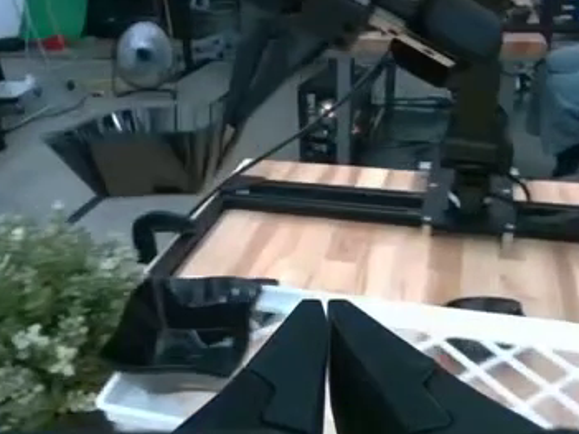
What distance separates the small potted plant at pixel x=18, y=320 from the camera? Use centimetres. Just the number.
35.1

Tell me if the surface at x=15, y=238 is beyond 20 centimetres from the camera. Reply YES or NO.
YES

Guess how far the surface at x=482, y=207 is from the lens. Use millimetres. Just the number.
737

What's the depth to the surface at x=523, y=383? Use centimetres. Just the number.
32.9

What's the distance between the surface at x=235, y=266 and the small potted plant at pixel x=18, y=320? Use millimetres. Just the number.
371

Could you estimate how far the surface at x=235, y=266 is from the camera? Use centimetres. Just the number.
70.6

